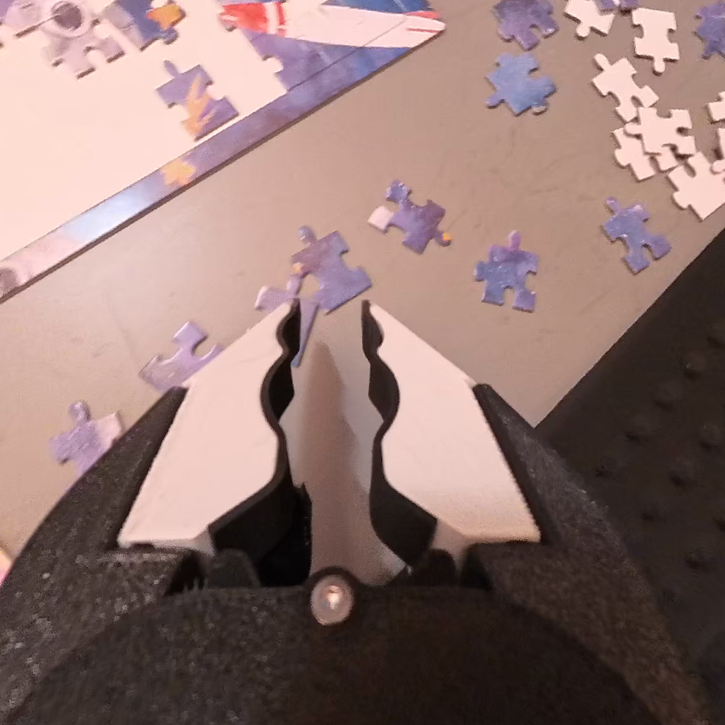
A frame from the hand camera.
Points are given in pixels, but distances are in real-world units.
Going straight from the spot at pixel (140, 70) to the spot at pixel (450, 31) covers 16.6 centimetres.
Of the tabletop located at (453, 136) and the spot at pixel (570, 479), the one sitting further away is the tabletop located at (453, 136).
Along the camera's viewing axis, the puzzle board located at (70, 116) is 17.1 centimetres out.
